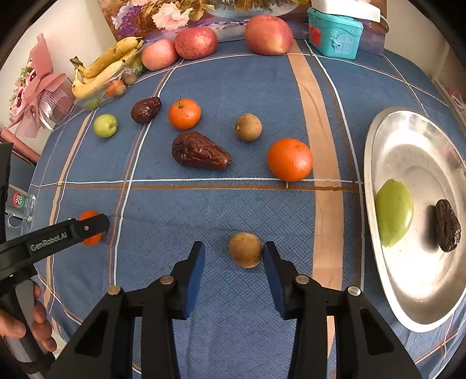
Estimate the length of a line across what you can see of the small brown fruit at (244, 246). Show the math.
Actual size ~ 2.6 cm
Endpoints: (242, 268), (246, 232)
Apparent size = sqrt((246 - 242)**2 + (268 - 232)**2) = 36 px
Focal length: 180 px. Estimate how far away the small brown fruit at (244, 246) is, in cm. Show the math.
Depth = focal length * actual size / apparent size = 180 * 2.6 / 36 = 13.0 cm
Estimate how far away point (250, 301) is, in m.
0.122
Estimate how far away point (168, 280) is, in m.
0.074
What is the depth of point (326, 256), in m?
0.120
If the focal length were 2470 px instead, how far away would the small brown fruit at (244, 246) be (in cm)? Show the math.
Depth = focal length * actual size / apparent size = 2470 * 2.6 / 36 = 178.4 cm
